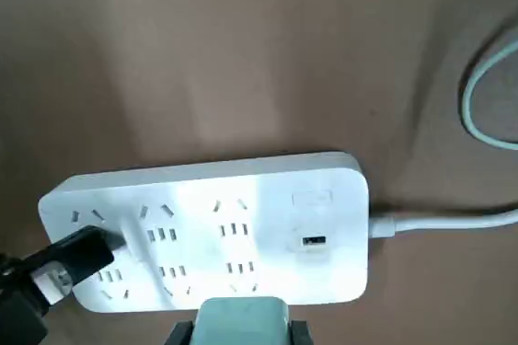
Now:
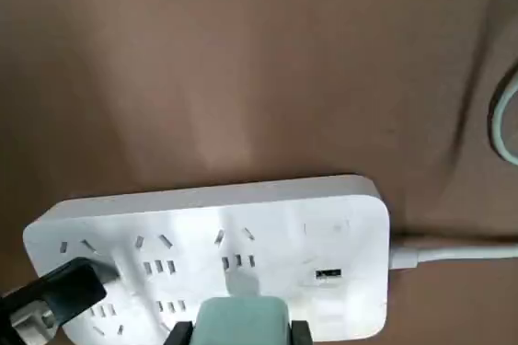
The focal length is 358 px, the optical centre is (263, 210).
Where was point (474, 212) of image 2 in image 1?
[448, 187]
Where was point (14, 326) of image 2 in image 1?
[34, 281]
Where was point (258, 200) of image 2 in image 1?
[250, 173]
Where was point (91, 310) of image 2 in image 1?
[99, 275]
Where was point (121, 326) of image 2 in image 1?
[127, 290]
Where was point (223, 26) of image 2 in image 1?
[218, 14]
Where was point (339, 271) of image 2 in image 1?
[323, 239]
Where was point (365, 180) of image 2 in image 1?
[347, 156]
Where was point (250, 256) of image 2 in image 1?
[244, 224]
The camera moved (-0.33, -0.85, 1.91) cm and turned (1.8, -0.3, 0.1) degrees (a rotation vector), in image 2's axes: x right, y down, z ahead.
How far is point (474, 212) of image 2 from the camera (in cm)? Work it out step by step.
Match in image 1: (448, 187)
Lens distortion: small
Corrected for the turn = (448, 187) rotated by (-1.8, 0.3, -0.1) degrees = (450, 198)
Shift in x = 450 − 474 = -24 px
Pixels from centre = 450 − 263 = 187 px
Depth = (focal length × move right − pixels from centre × move ahead) / shift = (358 × (-0.33) − 187 × 1.91) / (-24) = (-118.14 − 357.17) / (-24) = -475.31 / (-24) = 19.8 cm
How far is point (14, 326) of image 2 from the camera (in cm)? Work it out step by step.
Match in image 1: (34, 281)
Lens distortion: small
Corrected for the turn = (34, 281) rotated by (-1.8, 0.3, -0.1) degrees = (35, 293)
Shift in y = 293 − 326 = -33 px
Pixels from centre = 293 − 210 = 83 px
Depth = (focal length × move down − pixels from centre × move ahead) / shift = (358 × (-0.85) − 83 × 1.91) / (-33) = (-304.3 − 158.53) / (-33) = -462.83 / (-33) = 14.0 cm
